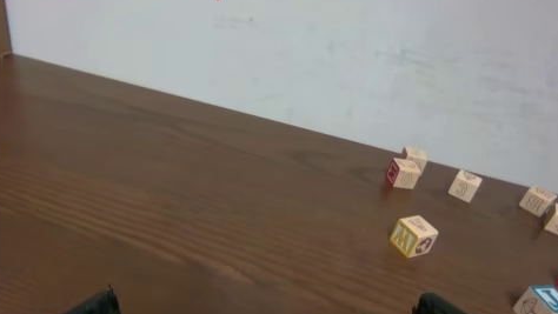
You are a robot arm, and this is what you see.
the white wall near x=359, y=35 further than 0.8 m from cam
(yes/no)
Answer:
no
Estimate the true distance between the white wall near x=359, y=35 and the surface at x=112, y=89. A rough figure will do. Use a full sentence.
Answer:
Going straight from the white wall near x=359, y=35 to the surface at x=112, y=89 covers 0.39 m.
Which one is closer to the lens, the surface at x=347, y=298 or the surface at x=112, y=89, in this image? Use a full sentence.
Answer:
From the camera's viewpoint, the closer of the surface at x=347, y=298 and the surface at x=112, y=89 is the surface at x=347, y=298.
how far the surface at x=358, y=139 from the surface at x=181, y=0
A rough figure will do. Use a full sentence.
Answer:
The distance of the surface at x=358, y=139 from the surface at x=181, y=0 is about 0.34 m.
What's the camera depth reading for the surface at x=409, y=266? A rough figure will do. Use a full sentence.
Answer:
Relative to the camera, the surface at x=409, y=266 sits at a depth of 0.38 m.
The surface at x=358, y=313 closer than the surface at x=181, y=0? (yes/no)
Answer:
yes
